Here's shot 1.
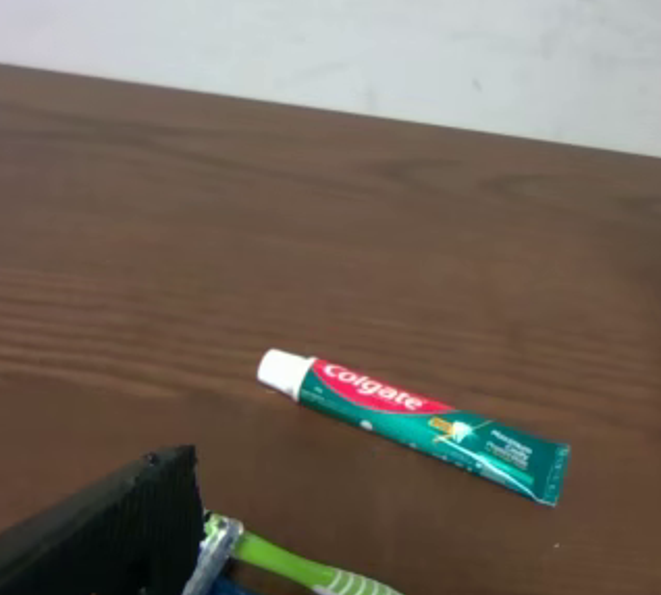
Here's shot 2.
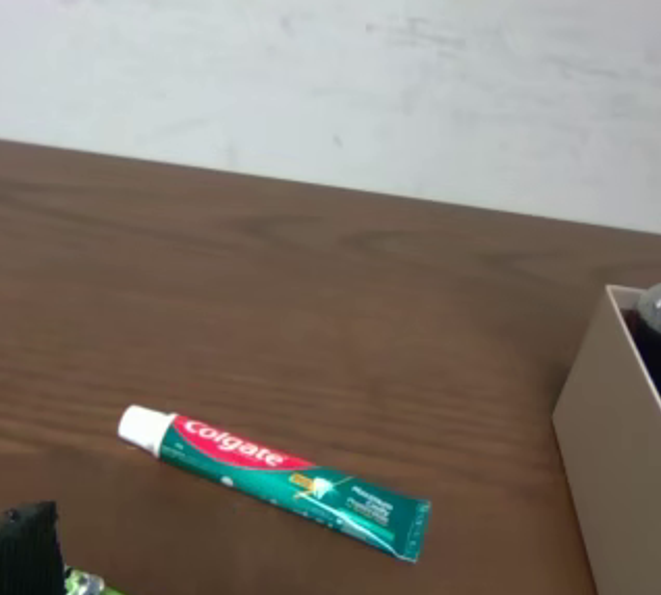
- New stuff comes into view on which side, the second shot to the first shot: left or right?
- left
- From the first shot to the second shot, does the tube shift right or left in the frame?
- left
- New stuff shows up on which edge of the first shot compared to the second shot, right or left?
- left
